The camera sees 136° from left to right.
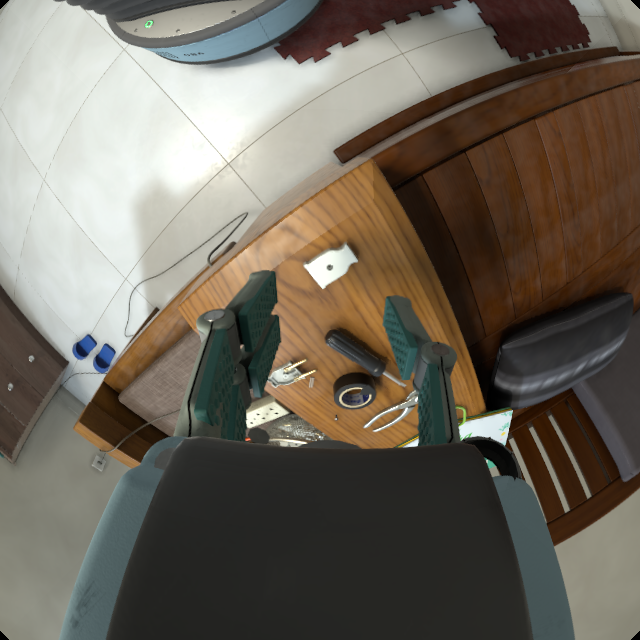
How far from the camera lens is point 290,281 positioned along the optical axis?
9.44 inches

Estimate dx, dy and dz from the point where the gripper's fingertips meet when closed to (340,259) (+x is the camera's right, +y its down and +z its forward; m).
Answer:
(0.012, -0.053, 0.088)

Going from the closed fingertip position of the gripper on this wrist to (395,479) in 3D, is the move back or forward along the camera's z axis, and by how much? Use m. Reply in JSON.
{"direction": "back", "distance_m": 0.114}

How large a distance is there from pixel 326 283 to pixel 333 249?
3.2cm

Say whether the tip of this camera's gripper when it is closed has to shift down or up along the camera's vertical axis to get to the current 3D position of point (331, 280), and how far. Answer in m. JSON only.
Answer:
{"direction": "up", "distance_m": 0.037}

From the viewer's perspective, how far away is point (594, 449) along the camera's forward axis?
1.373 feet

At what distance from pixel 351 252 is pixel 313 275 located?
0.125 ft

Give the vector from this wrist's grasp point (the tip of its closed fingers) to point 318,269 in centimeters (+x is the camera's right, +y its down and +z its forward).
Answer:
(-0.7, -4.5, 9.3)

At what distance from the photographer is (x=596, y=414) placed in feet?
1.39

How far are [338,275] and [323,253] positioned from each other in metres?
0.02

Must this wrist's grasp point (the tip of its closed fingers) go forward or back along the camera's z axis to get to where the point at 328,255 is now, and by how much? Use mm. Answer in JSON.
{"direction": "forward", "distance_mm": 86}

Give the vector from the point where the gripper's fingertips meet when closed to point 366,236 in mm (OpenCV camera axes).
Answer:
(34, -72, 83)

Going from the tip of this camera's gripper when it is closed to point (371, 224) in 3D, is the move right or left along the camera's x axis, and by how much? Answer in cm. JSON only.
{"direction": "right", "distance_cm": 3.7}

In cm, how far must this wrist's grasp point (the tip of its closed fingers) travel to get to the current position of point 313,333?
14.3

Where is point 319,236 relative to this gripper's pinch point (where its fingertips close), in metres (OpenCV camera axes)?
(-0.006, -0.072, 0.083)

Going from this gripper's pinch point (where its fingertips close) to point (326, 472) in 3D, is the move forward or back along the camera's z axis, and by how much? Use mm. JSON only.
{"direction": "back", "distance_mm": 113}

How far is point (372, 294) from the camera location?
24.9 centimetres

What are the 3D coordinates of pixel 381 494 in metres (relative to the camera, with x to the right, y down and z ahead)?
(0.005, 0.014, 0.018)

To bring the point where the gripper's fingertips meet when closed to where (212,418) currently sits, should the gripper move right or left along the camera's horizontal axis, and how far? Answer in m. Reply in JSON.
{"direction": "left", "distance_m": 0.032}

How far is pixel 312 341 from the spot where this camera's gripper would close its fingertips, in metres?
0.15
